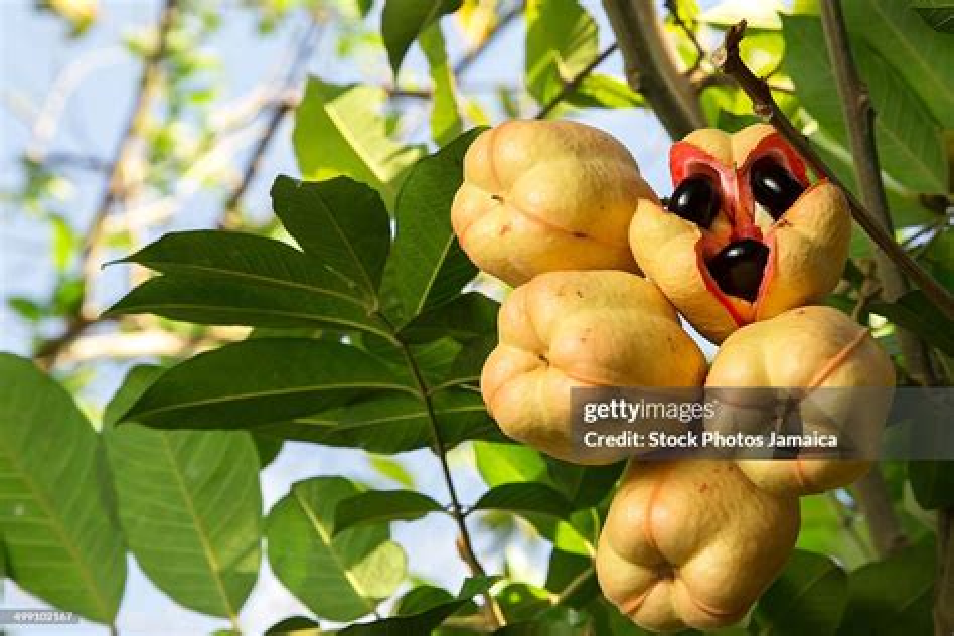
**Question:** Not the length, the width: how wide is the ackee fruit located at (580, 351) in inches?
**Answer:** 2.8

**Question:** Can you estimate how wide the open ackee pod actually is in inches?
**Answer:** 3.0

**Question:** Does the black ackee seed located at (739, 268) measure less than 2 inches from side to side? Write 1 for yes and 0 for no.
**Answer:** 1

